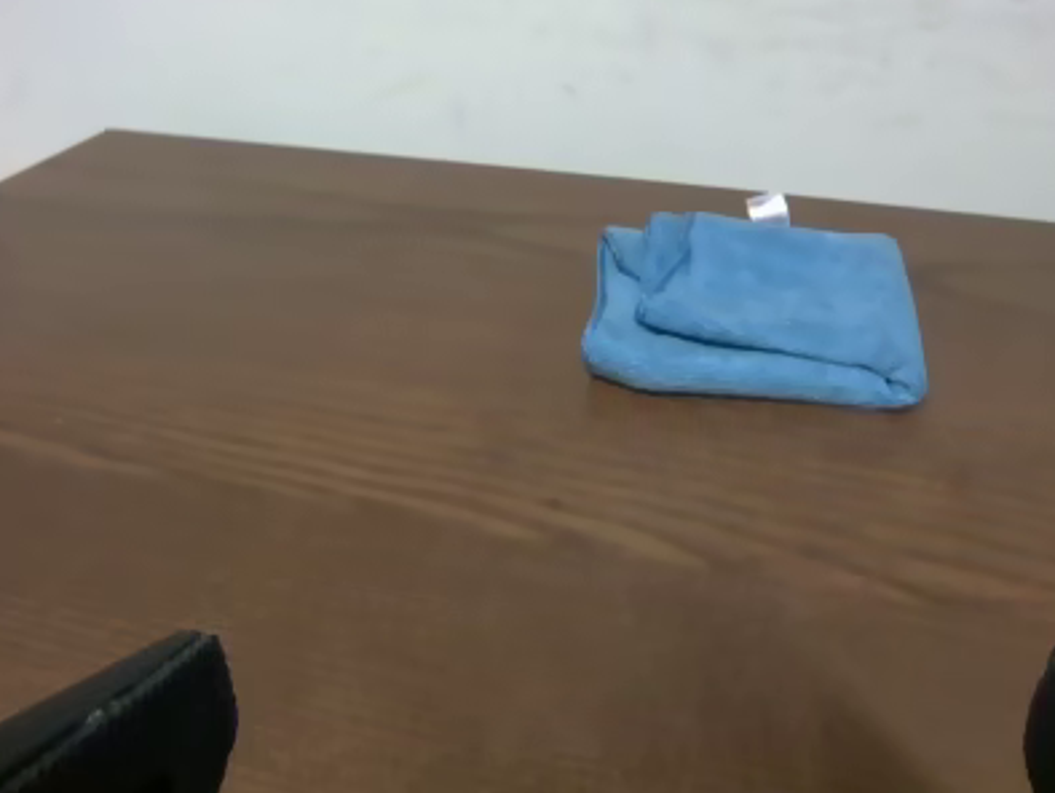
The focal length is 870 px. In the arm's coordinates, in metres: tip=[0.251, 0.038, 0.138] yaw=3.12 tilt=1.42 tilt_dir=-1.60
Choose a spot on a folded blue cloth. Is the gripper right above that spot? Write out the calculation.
Folded blue cloth: at (759, 314)
Going straight down, the gripper lands: below the picture
Gap right in the picture: about 0.068 m
Gap up in the picture: about 0.299 m
Picture right, in the arm's axes = (cos(yaw), sin(yaw)) = (cos(3.12), sin(3.12)) = (-1.000, 0.022)
Picture up, in the arm's axes = (-sin(yaw), cos(yaw)) = (-0.022, -1.000)
Move = gap right * picture right + gap up * picture up = 0.068 * (-1.000, 0.022) + 0.299 * (-0.022, -1.000) = (-0.075, -0.298) m
Goal = tip + move = (0.251, 0.038) + (-0.075, -0.298) = (0.176, -0.260) m
Distance to move = sqrt((-0.075)^2 + (-0.298)^2) = 0.307 m
Lined up (within 0.02 m)? 0.307 >= 0.02, so no
